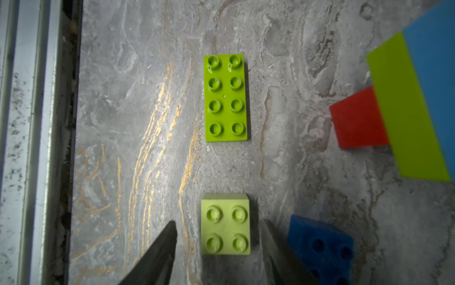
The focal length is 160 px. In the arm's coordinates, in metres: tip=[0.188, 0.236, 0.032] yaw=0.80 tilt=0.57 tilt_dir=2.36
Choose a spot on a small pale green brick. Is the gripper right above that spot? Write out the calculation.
Small pale green brick: at (225, 229)
Spot straight below the gripper: (221, 224)
Error right in the image ≈ 0.003 m
Error up in the image ≈ -0.003 m
Image right, in the arm's axes = (cos(yaw), sin(yaw)) = (cos(0.80), sin(0.80)) = (0.697, 0.717)
Image up, in the arm's axes = (-sin(yaw), cos(yaw)) = (-0.717, 0.697)
Move = error right × image right + error up × image up = 0.003 × (0.697, 0.717) + (-0.003) × (-0.717, 0.697) = (0.004, 0.000) m
Target = tip + move = (0.188, 0.236) + (0.004, 0.000) = (0.192, 0.236) m
Length of the move = √(0.004² + 0.000²) = 0.004 m
Lined up (within 0.02 m)? 0.004 < 0.02, so yes
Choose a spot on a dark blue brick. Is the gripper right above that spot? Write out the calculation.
Dark blue brick: at (322, 248)
Spot straight below the gripper: (221, 224)
Error right in the image ≈ 0.061 m
Error up in the image ≈ -0.010 m
Image right, in the arm's axes = (cos(yaw), sin(yaw)) = (cos(0.80), sin(0.80)) = (0.697, 0.717)
Image up, in the arm's axes = (-sin(yaw), cos(yaw)) = (-0.717, 0.697)
Move = error right × image right + error up × image up = 0.061 × (0.697, 0.717) + (-0.010) × (-0.717, 0.697) = (0.050, 0.037) m
Target = tip + move = (0.188, 0.236) + (0.050, 0.037) = (0.238, 0.273) m
Length of the move = √(0.050² + 0.037²) = 0.062 m
Lined up (within 0.02 m)? 0.062 ≥ 0.02, so no
